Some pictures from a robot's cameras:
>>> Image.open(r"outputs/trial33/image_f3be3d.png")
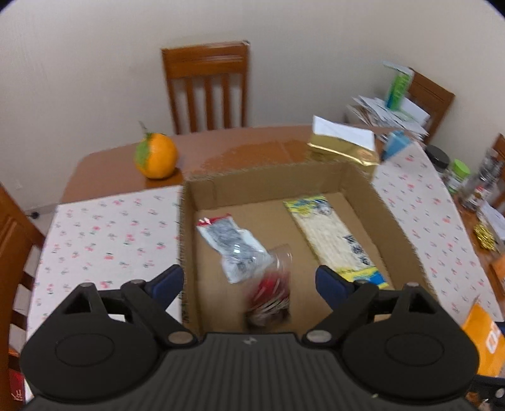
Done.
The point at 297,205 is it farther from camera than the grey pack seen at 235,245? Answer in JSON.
{"result": true}
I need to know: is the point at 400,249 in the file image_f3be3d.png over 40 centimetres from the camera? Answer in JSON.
{"result": false}
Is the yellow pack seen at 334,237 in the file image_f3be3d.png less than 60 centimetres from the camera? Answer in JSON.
{"result": true}
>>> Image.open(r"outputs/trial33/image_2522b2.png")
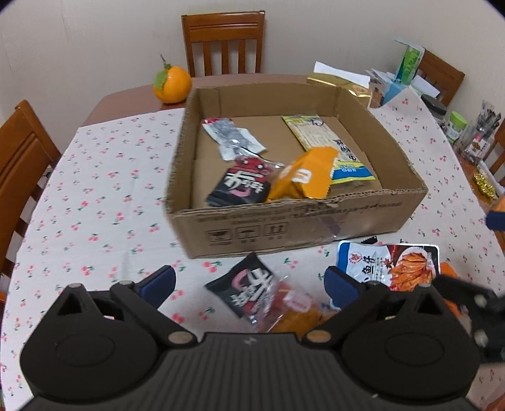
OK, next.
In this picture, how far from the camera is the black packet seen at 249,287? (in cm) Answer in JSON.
{"result_cm": 20.1}
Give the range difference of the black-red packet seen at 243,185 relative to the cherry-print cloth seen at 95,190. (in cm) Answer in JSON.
{"result_cm": -4.2}
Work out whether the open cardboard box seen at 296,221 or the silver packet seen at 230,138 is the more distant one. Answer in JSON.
{"result": "silver packet"}
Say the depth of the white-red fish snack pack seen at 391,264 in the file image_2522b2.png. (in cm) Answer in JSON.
{"result_cm": 19.9}
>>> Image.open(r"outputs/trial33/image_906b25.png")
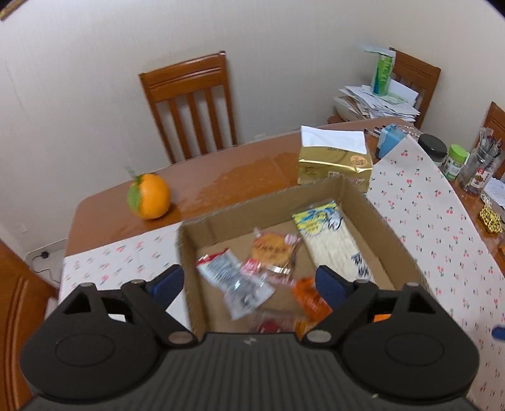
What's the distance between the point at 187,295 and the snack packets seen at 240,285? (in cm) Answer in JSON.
{"result_cm": 7.4}
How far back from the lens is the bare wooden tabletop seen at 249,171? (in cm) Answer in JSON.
{"result_cm": 47.8}
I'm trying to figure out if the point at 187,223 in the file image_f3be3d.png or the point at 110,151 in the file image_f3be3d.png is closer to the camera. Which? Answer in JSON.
{"result": "point at 187,223 in the file image_f3be3d.png"}
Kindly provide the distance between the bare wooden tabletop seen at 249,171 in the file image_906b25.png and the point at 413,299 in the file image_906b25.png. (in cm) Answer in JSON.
{"result_cm": 42.7}
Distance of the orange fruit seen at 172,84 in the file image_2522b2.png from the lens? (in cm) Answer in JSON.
{"result_cm": 39.1}
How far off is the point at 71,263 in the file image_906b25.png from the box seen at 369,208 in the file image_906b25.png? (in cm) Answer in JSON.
{"result_cm": 52.8}
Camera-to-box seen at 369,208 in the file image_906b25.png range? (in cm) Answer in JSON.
{"result_cm": 28.8}
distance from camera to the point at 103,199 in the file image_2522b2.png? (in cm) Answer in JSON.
{"result_cm": 27.9}
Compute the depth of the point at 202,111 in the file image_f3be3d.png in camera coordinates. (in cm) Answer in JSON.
{"result_cm": 106.1}
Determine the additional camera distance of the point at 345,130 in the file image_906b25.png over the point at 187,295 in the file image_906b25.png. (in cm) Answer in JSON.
{"result_cm": 32.5}
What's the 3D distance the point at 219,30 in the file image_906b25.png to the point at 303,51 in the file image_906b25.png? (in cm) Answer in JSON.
{"result_cm": 44.7}
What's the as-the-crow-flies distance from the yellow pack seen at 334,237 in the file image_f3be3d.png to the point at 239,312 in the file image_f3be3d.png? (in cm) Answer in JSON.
{"result_cm": 15.4}
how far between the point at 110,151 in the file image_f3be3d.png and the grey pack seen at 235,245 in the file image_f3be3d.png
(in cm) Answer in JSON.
{"result_cm": 41.5}
